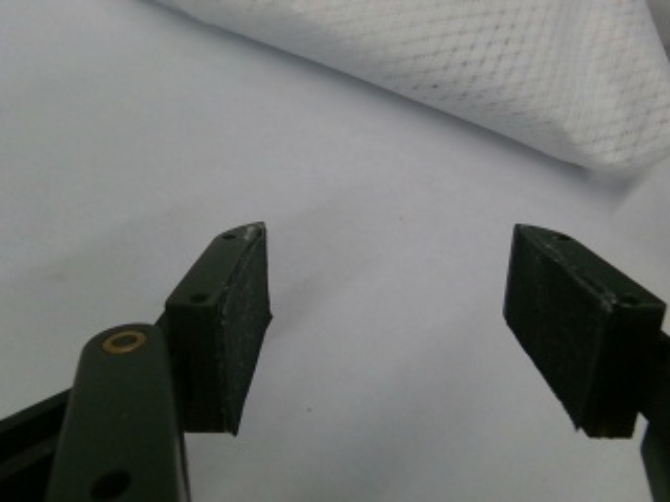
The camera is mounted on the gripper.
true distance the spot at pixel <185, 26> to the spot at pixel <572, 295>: 17 centimetres
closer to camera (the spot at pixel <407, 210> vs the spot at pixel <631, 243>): The spot at pixel <407, 210>
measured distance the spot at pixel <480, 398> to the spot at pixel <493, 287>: 4 centimetres
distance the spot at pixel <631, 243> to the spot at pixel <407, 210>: 11 centimetres
